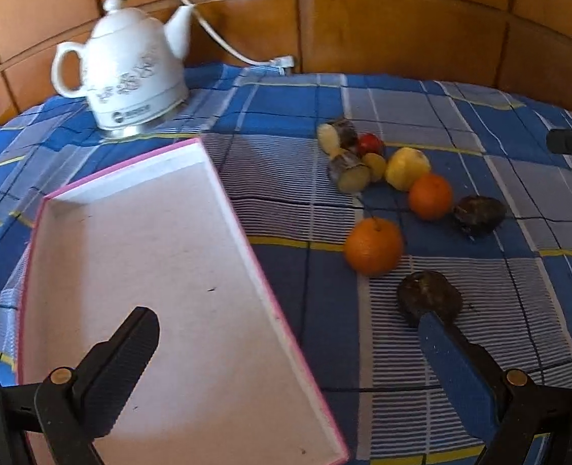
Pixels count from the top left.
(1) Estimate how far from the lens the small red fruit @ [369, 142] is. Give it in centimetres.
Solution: about 30.7 cm
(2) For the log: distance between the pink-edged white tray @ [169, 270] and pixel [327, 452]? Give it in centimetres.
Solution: about 16.8 cm
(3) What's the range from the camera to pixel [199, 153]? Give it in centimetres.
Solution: about 29.9 cm
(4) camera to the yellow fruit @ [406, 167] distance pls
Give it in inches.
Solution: about 10.0 in
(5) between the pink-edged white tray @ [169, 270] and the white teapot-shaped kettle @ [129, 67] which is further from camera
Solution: the white teapot-shaped kettle
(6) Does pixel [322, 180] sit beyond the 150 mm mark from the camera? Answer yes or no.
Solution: yes
